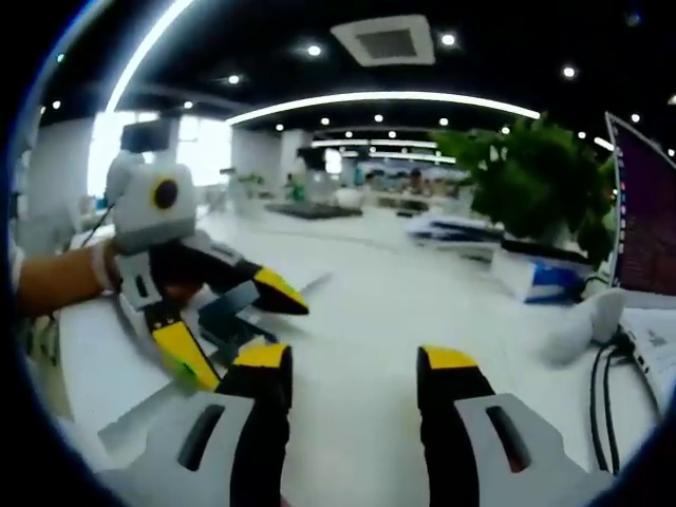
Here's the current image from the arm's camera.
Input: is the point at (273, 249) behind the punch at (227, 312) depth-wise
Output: Yes
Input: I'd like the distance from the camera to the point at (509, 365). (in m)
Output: Roughly 0.117m
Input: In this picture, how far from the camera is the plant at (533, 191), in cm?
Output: Roughly 20.2cm
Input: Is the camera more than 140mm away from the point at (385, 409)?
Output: No
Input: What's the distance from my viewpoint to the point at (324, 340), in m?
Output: Roughly 0.158m
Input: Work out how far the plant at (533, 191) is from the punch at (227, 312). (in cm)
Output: Roughly 33.1cm
